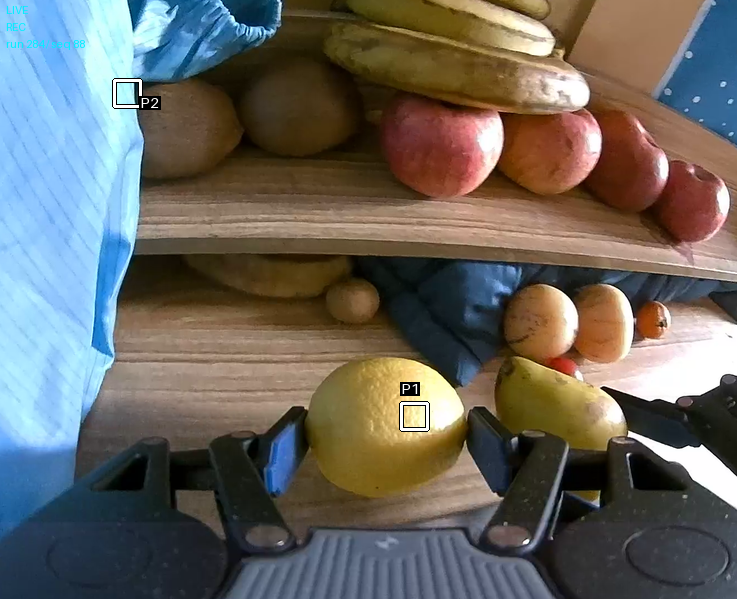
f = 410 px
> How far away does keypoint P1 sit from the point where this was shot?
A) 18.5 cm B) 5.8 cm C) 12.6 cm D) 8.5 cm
C) 12.6 cm
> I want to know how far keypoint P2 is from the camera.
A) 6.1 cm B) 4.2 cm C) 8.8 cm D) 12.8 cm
D) 12.8 cm
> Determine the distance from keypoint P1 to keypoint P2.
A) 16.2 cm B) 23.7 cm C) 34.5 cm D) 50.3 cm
A) 16.2 cm
